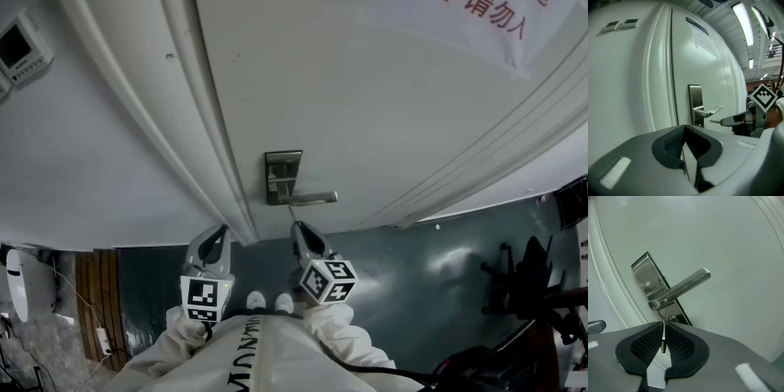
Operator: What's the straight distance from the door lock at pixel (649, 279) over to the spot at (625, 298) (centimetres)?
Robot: About 12.2 centimetres.
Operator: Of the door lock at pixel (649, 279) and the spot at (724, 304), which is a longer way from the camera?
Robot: The spot at (724, 304).
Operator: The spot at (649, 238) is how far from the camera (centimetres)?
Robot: About 15.1 centimetres.
